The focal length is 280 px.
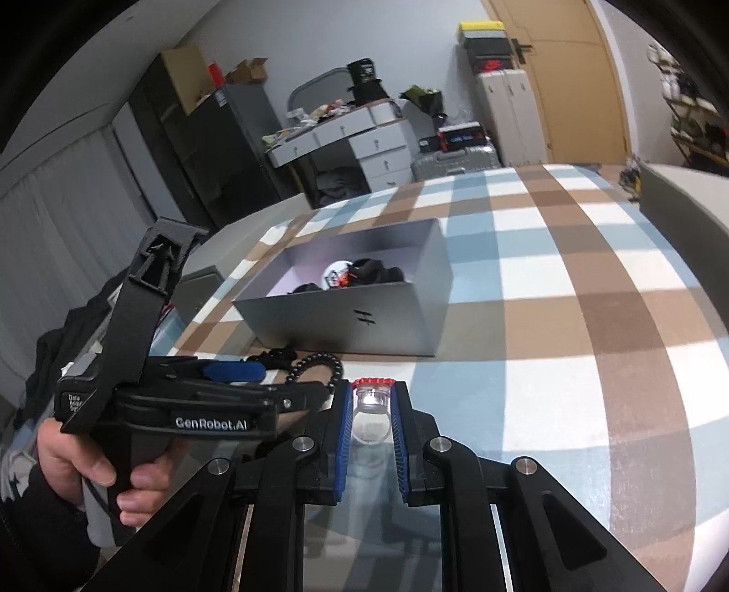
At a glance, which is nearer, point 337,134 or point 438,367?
point 438,367

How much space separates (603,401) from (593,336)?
0.172 ft

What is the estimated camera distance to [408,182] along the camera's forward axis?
1.64 metres

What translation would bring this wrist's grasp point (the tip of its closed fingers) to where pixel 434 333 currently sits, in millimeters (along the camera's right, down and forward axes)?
(42, -25, 65)

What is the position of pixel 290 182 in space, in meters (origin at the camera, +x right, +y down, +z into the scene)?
(-0.654, -1.060, 1.973)

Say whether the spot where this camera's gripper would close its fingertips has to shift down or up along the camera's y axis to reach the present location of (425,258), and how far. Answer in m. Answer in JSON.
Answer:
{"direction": "up", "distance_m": 0.075}

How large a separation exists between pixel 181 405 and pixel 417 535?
129mm

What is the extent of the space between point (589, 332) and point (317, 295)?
19.7 centimetres

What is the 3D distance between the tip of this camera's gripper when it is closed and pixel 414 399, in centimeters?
5.7

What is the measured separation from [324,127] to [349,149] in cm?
47.6

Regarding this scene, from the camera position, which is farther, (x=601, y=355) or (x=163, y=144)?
(x=163, y=144)

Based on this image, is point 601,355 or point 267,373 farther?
point 267,373

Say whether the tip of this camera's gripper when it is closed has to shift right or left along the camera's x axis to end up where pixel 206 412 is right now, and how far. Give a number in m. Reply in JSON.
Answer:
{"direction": "left", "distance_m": 0.077}

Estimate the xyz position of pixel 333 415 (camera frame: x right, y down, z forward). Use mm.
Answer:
(-13, 33, 90)

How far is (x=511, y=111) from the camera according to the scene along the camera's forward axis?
108.3cm

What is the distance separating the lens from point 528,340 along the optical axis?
0.571 feet

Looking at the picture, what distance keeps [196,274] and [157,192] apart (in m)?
2.77

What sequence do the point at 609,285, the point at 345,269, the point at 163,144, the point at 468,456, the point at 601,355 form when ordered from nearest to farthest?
the point at 468,456 → the point at 601,355 → the point at 609,285 → the point at 345,269 → the point at 163,144

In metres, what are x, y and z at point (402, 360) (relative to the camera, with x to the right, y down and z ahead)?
(0.022, 0.032, 0.205)

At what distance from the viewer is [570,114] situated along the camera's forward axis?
4.082 ft

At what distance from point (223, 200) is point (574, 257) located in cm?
256.1

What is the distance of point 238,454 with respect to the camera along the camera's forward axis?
0.604 feet

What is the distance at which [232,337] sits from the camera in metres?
0.33

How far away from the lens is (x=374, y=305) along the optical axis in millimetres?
182

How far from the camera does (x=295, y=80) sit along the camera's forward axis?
1.59 m

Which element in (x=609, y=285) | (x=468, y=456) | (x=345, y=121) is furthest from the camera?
(x=345, y=121)

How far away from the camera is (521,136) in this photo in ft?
3.83
